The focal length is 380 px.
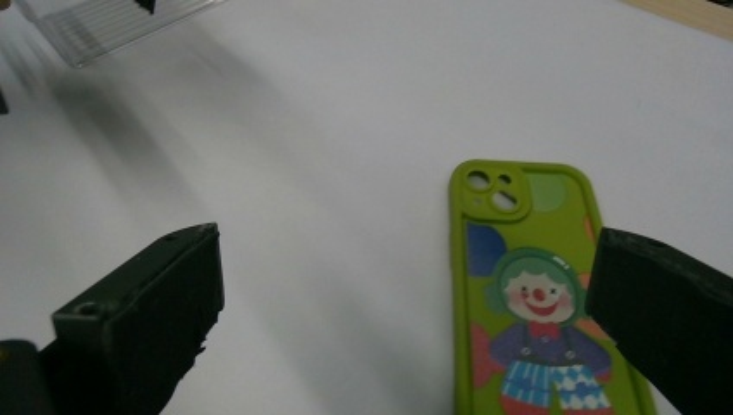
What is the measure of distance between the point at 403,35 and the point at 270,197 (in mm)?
177

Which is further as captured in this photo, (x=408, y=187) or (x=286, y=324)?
(x=408, y=187)

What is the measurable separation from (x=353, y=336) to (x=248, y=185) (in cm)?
11.0

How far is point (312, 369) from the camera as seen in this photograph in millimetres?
168

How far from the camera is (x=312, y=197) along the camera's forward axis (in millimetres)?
219

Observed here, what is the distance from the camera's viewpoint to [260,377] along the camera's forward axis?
167mm

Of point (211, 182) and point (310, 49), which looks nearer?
point (211, 182)

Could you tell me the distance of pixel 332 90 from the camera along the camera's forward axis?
10.55 inches

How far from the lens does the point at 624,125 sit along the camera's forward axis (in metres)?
0.235

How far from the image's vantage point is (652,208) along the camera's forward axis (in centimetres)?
20.2

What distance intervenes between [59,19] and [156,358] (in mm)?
413

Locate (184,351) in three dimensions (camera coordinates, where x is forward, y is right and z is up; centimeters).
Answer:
(7.2, -3.5, -2.8)

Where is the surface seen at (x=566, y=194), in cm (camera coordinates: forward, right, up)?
(19.8, 10.6, 0.7)

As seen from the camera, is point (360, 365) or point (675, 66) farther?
point (675, 66)

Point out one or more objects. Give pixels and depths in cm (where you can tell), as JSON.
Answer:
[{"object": "green case", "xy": [528, 293], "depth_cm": 17.0}, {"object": "clear rack", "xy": [111, 21]}]

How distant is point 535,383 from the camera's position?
0.492ft

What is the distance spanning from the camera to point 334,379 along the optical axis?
16.5 cm

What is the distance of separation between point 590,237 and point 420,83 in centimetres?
15.0
